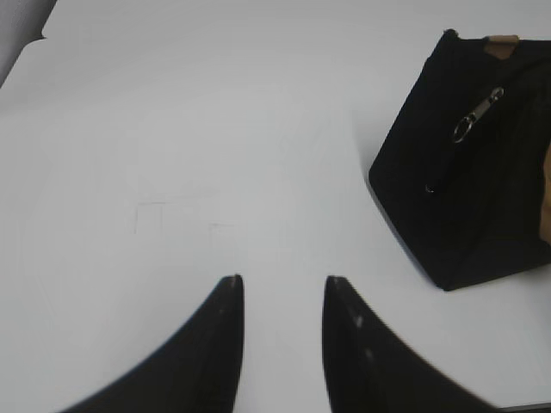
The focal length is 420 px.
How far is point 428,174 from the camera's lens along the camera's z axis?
316 millimetres

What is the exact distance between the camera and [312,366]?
0.975ft

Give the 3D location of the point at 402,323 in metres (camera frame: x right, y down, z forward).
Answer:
(0.093, 0.097, 0.317)

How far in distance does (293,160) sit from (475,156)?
19.0cm

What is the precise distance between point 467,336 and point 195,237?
22.8 centimetres

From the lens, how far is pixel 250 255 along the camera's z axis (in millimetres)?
357

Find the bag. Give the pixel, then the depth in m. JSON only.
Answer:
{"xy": [473, 199], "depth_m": 0.287}

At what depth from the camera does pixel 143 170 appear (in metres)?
0.42

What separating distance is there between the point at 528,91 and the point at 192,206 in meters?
0.28

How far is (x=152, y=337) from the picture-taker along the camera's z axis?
31.0 cm

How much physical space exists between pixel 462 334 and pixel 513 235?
0.266 feet

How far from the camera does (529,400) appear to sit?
0.28 metres

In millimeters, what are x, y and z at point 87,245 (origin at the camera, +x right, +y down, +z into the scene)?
(-162, 44, 362)

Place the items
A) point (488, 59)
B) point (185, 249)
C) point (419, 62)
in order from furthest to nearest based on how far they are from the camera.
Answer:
point (419, 62)
point (185, 249)
point (488, 59)

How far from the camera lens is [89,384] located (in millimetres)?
290

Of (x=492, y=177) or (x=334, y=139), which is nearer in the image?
(x=492, y=177)

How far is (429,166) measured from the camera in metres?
0.31
